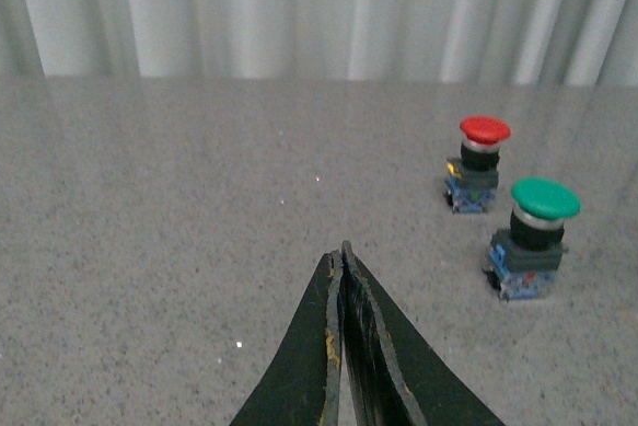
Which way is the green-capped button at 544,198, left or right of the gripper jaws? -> right
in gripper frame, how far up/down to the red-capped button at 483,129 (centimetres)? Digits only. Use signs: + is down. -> 7.1
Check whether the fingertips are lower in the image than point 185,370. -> no
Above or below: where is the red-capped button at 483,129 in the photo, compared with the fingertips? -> above
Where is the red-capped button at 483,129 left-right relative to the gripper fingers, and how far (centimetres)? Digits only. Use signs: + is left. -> -13.8
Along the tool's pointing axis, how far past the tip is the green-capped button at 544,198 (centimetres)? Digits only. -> 13.8
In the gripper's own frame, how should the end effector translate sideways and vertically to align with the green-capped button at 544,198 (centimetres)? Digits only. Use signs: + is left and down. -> (-14.2, 7.5)
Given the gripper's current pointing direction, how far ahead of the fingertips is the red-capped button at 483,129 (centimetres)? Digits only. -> 22.7
